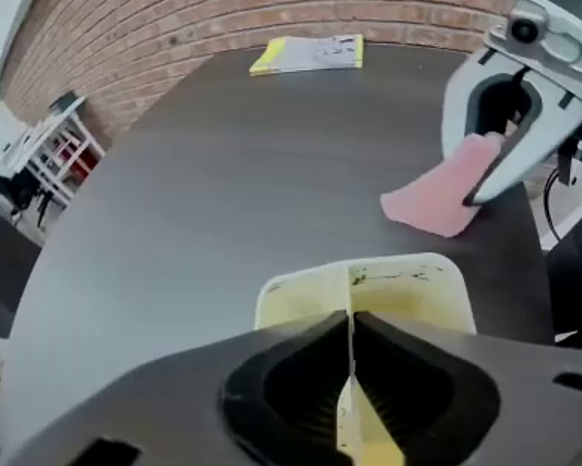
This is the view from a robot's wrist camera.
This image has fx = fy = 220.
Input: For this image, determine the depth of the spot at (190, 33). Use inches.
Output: 24.2
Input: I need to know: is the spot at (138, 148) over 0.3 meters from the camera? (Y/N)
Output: Y
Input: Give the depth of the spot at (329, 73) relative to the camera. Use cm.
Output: 40.2
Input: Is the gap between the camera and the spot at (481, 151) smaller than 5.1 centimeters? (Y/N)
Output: N
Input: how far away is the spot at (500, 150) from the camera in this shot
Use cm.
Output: 9.0
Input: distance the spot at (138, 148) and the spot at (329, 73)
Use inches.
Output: 17.2
